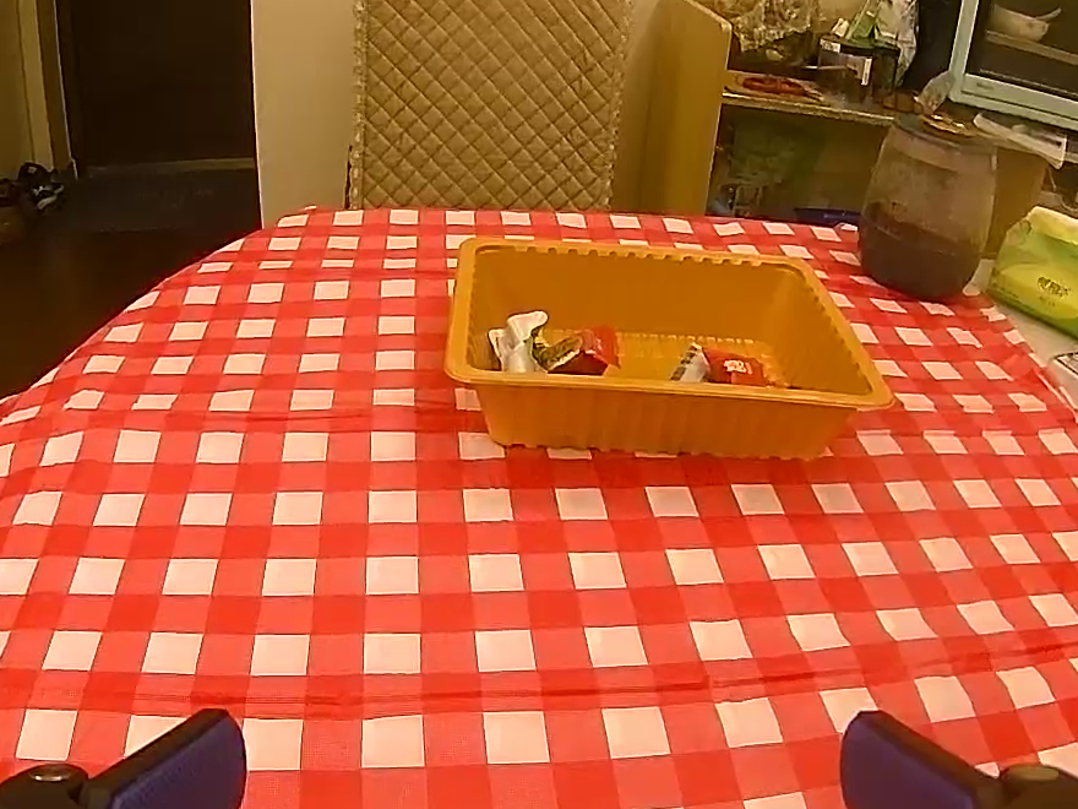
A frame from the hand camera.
Which direction, right or left, gets the orange plastic tray @ 660,298 over to the green tissue pack?
a) right
b) left
a
Is the orange plastic tray @ 660,298 narrow enough to fit in a gripper that opens to 18 centimetres?
a) Yes
b) No
b
